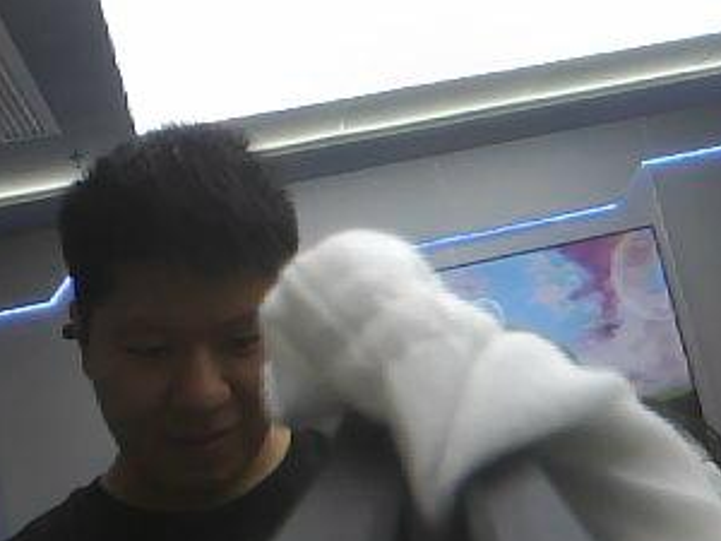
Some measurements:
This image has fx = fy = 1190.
the point at x=364, y=3 or the point at x=592, y=263 nearer to camera
Answer:
the point at x=364, y=3
the point at x=604, y=13 or the point at x=123, y=6 nearer to camera
Answer:
the point at x=123, y=6
the point at x=674, y=70 or the point at x=164, y=248 nearer to camera
Answer:
the point at x=164, y=248
How much is the distance from the point at x=604, y=13 to the point at x=592, y=263?
Answer:
0.97 m
From the viewpoint of this shot, is the point at x=546, y=181 under 2 m away?
Answer:
no
Give me the direct distance from the point at x=364, y=3 to the point at x=123, y=6.
Answer:
0.67 m
Report the point-to-point distance between the point at x=674, y=70 and the point at x=164, y=248.
Answer:
3.95 m
